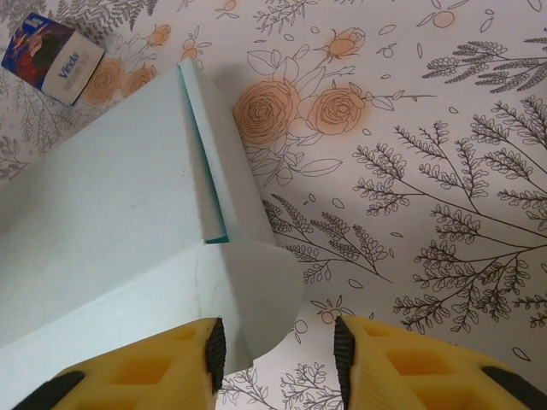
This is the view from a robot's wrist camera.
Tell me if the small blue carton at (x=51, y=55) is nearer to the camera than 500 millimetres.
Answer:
Yes
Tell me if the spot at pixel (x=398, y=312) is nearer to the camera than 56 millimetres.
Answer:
No
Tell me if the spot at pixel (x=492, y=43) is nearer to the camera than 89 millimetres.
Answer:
No
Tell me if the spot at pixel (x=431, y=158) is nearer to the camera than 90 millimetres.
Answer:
No
